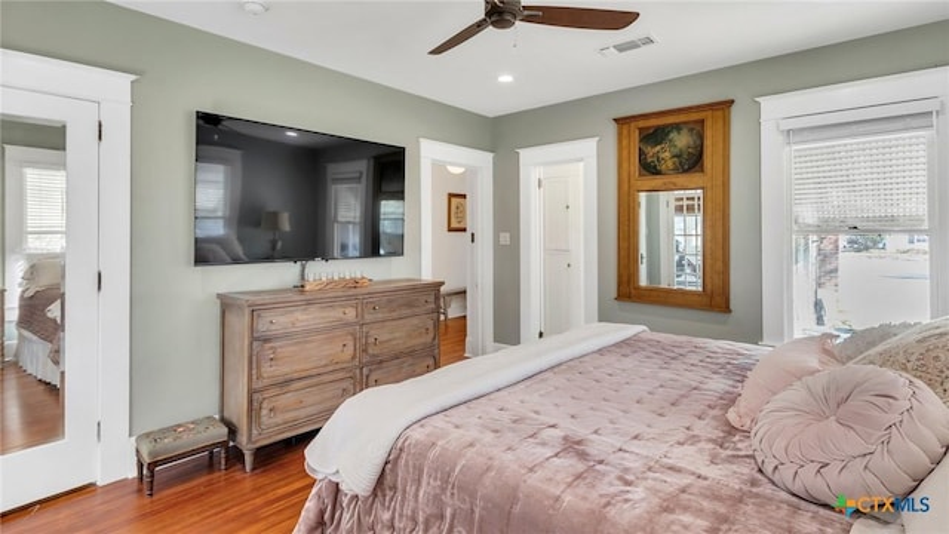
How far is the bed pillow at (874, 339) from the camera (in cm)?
169.9
